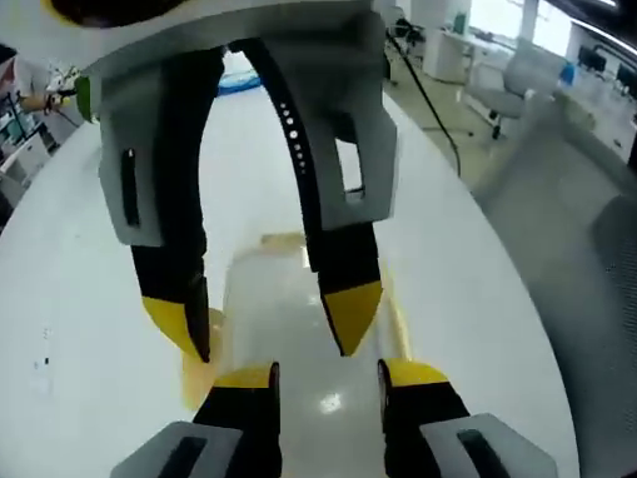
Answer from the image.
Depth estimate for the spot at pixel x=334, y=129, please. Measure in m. Close to 0.069 m.
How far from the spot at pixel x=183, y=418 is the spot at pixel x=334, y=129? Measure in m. They're about 0.235 m apart.
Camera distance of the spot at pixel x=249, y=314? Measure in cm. Somewhere near 22.6 cm.
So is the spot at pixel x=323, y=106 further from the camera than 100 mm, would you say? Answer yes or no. no
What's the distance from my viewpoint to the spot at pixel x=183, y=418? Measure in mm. Maybe 163 mm.
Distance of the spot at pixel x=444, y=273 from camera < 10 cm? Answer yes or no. no
